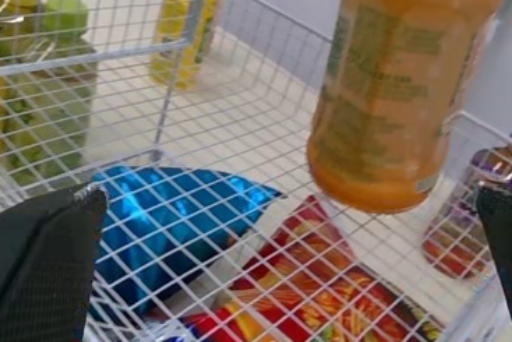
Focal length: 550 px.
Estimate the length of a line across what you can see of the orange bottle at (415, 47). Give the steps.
Real size ≈ 5.4 cm
Edges: (337, 18), (472, 68)
Size in pixels = √((472 - 337)² + (68 - 18)²) = 144 px
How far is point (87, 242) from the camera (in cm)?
9.0
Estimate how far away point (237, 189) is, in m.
0.346
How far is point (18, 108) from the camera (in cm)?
36.5
